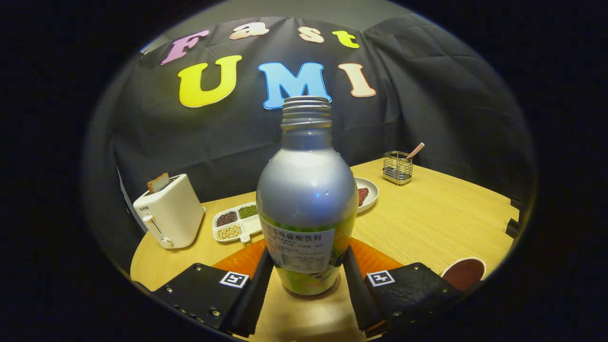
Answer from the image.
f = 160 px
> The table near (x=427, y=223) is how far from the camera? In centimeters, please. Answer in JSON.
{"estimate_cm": 23.5}
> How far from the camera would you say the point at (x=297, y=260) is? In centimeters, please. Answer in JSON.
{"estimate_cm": 8.7}
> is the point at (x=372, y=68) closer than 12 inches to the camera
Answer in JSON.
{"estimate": false}
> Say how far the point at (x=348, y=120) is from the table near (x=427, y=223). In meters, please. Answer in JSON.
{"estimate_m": 0.633}
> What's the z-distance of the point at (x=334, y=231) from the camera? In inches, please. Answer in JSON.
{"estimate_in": 3.2}
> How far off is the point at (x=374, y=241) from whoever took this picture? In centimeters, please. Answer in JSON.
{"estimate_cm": 23.5}
